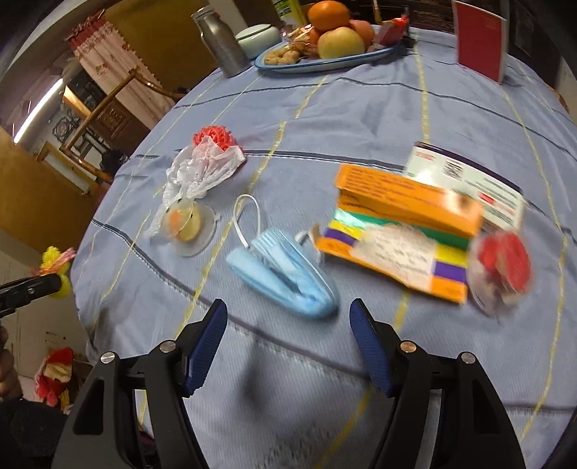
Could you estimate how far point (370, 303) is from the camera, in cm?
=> 13.2 centimetres.
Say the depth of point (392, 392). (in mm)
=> 56 millimetres.
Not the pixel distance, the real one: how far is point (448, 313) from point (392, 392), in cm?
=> 8.5 centimetres.
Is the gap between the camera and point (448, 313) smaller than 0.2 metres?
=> Yep.
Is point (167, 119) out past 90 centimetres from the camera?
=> Nope.
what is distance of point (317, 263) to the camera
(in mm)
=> 156 millimetres.
